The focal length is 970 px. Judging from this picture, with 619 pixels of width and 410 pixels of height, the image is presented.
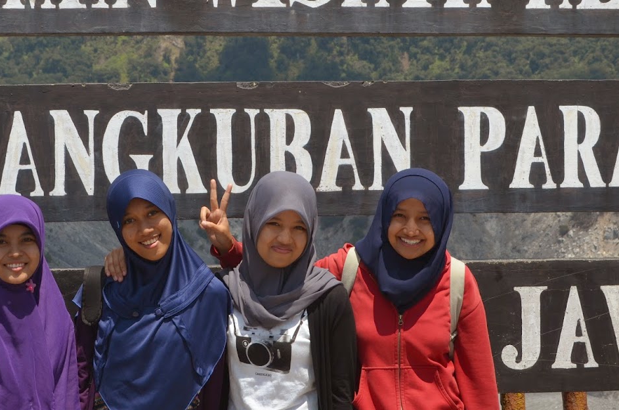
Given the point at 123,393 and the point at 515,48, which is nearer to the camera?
the point at 123,393

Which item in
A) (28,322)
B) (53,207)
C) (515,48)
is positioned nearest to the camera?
(28,322)

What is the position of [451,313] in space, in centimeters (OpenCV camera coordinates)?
(44, 34, 308)

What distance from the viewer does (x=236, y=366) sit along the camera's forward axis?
9.73 ft

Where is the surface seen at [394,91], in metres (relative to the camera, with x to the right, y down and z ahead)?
(0.35, -0.47, 4.00)

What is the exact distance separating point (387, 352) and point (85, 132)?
1526 mm

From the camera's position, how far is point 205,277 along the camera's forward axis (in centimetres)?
297

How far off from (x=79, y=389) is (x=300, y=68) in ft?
150

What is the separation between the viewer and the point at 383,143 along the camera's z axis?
3979mm

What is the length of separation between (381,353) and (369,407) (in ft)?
0.57

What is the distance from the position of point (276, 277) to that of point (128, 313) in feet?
1.52

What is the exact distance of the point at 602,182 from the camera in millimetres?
4152

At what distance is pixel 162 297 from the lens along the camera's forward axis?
9.60 ft

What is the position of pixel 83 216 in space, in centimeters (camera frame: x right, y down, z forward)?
(-89, 5, 379)

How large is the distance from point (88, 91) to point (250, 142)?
0.68 metres

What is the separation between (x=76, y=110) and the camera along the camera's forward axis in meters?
3.76

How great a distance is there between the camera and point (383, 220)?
10.2 feet

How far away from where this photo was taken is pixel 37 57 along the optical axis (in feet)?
124

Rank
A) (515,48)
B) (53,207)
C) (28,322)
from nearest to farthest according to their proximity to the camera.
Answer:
(28,322), (53,207), (515,48)

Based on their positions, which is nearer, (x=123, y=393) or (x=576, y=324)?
(x=123, y=393)

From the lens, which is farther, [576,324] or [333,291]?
[576,324]

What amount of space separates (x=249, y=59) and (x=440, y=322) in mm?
44141

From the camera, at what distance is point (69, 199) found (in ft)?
12.4
